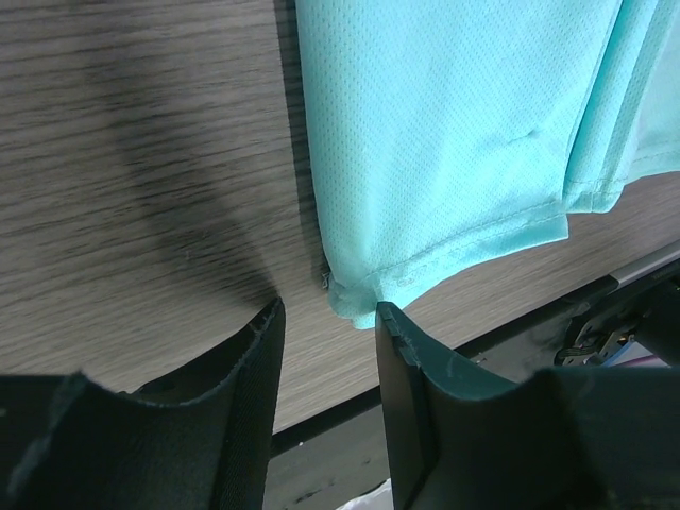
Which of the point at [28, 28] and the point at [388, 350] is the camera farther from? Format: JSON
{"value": "point at [388, 350]"}

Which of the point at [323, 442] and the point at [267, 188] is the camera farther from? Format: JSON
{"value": "point at [323, 442]"}

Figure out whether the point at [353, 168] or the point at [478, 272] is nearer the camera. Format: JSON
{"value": "point at [353, 168]"}

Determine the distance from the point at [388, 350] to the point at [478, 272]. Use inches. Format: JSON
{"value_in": 4.3}

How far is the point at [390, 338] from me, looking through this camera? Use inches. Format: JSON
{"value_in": 4.2}

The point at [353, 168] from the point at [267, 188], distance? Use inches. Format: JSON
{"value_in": 1.0}

